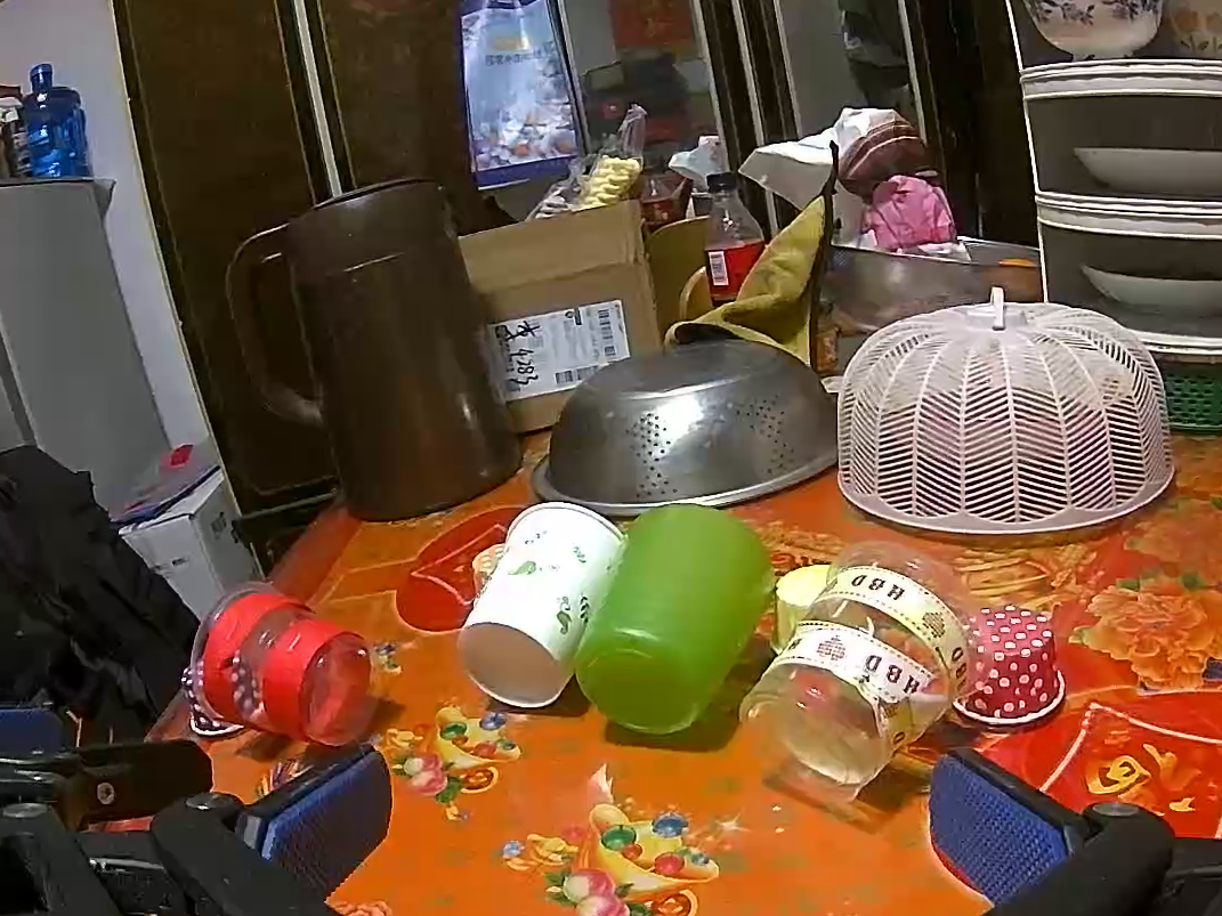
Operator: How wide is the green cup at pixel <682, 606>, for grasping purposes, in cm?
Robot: ~5.8 centimetres
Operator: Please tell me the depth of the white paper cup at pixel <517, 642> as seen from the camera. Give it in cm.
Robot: ~35.3 centimetres
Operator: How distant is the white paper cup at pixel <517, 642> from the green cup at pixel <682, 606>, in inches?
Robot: ~3.0 inches
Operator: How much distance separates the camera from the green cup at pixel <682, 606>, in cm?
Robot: ~32.9 centimetres
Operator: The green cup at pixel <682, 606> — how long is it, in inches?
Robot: ~3.9 inches
